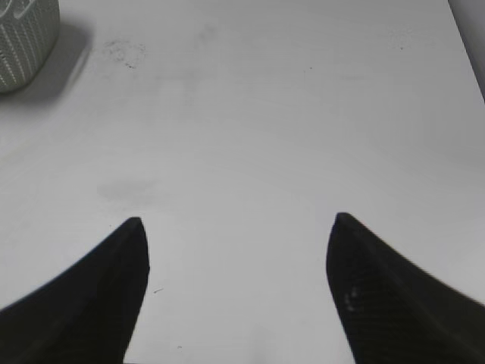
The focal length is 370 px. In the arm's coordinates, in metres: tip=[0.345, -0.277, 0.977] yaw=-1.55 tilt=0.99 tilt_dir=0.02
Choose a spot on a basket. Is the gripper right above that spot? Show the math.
Basket: at (23, 42)
Spot straight below the gripper: (233, 338)
Gap right in the image ≈ -0.208 m
Gap up in the image ≈ 0.262 m
Image right, in the arm's axes = (cos(yaw), sin(yaw)) = (cos(-1.55), sin(-1.55)) = (0.021, -1.000)
Image up, in the arm's axes = (-sin(yaw), cos(yaw)) = (1.000, 0.021)
Move = gap right × image right + gap up × image up = -0.208 × (0.021, -1.000) + 0.262 × (1.000, 0.021) = (0.258, 0.214) m
New position = tip + move = (0.345, -0.277) + (0.258, 0.214) = (0.603, -0.063) m
Length of the move = √(0.258² + 0.214²) = 0.335 m
Lined up (within 0.02 m)? 0.335 ≥ 0.02, so no
